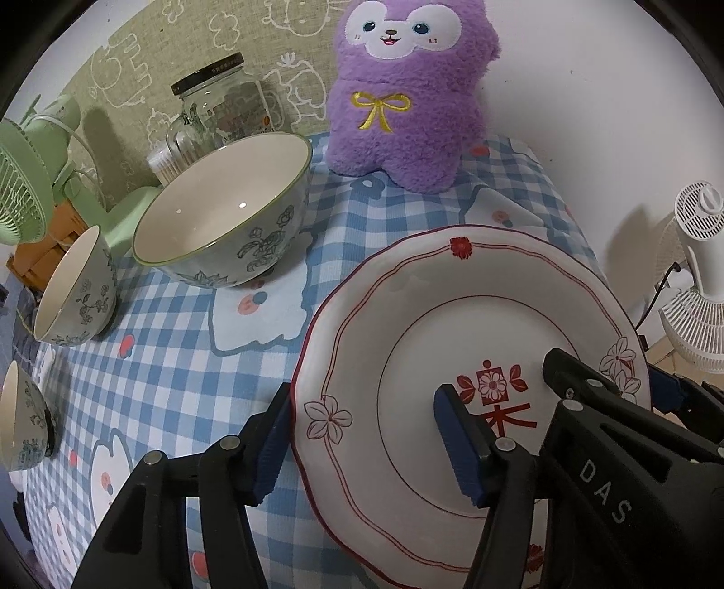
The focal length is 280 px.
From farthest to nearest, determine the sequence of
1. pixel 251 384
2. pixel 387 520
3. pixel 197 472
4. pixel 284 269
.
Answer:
pixel 284 269 → pixel 251 384 → pixel 387 520 → pixel 197 472

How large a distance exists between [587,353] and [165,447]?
0.255m

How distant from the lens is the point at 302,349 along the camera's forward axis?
116mm

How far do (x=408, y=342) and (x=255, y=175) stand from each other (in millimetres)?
154

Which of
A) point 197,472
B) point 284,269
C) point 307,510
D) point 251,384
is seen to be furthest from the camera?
point 284,269

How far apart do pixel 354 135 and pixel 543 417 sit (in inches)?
8.71

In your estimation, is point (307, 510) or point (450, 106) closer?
point (307, 510)

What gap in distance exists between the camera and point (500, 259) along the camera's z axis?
0.443 ft

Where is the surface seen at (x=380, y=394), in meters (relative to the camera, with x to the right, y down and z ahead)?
(0.007, 0.036, 0.126)

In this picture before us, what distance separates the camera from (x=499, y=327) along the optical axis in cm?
13.5

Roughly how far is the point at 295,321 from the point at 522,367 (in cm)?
12.9

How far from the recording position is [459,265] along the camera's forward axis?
138 mm

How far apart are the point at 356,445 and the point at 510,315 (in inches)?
4.03

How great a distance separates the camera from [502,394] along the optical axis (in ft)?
0.394

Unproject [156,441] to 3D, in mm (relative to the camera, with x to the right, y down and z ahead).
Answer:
(-137, 82, 131)

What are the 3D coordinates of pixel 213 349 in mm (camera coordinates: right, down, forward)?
(-97, 21, 159)

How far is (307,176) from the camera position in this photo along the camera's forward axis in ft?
0.427

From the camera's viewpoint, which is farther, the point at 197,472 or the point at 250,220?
the point at 250,220

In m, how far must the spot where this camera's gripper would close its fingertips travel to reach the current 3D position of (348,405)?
0.019

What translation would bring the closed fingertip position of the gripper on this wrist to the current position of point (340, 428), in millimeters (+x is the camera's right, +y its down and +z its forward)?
(-10, 10, -26)

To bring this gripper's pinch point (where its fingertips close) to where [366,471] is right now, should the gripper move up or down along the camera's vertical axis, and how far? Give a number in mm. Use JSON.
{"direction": "down", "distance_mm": 28}

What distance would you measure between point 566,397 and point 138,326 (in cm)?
29.0

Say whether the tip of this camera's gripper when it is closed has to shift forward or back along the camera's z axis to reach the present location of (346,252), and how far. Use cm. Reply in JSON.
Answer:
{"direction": "forward", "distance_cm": 4.6}

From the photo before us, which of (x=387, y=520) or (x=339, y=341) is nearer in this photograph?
(x=387, y=520)

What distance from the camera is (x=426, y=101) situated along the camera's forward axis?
14.4cm

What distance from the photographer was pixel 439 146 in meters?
0.169

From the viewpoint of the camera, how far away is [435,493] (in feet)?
0.346
